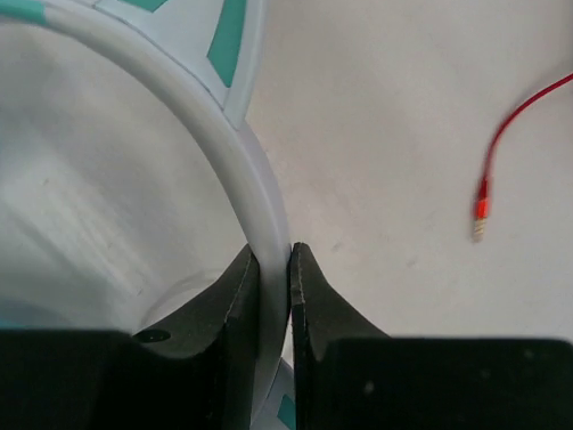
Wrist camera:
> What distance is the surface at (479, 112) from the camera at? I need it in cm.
25.9 centimeters
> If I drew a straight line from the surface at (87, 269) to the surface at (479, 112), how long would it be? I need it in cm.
23.4 centimeters
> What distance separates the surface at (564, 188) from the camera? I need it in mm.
279 millimeters
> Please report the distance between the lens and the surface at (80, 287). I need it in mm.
228 millimeters
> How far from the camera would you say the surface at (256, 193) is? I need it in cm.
11.8 centimeters
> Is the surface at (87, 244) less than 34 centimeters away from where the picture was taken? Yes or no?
yes
